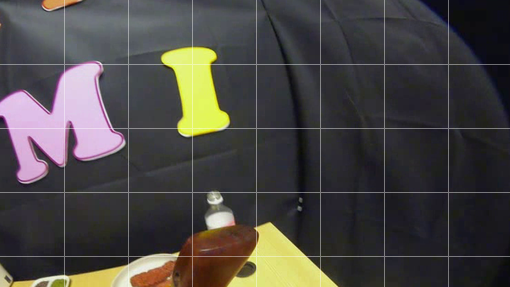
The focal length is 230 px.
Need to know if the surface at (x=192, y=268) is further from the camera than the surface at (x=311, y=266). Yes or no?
No

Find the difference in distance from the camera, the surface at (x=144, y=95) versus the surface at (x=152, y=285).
21.3 centimeters

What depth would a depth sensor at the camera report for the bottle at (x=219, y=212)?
42.7 centimeters

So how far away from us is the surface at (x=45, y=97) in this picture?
37.8 centimeters

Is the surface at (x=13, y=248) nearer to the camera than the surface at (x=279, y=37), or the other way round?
The surface at (x=13, y=248)

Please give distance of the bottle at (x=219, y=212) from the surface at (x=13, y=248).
69.8 centimeters

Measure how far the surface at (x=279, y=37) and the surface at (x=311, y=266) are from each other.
86.7 centimeters

